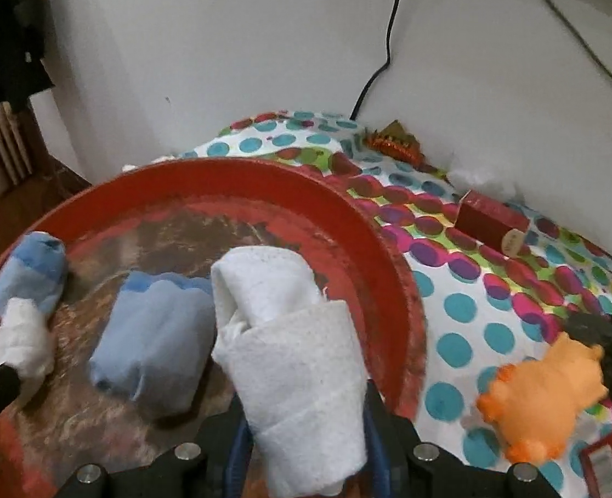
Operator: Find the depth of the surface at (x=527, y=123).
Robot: 26.6 cm.
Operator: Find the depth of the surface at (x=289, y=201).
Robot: 28.0 cm.
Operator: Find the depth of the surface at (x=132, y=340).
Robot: 14.1 cm.
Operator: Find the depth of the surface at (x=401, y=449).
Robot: 7.0 cm.
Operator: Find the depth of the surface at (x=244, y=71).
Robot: 46.8 cm.
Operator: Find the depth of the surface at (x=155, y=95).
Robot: 65.3 cm.
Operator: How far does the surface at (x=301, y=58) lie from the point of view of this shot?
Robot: 39.6 cm.
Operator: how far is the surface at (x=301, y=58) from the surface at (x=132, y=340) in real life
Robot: 39.7 cm.
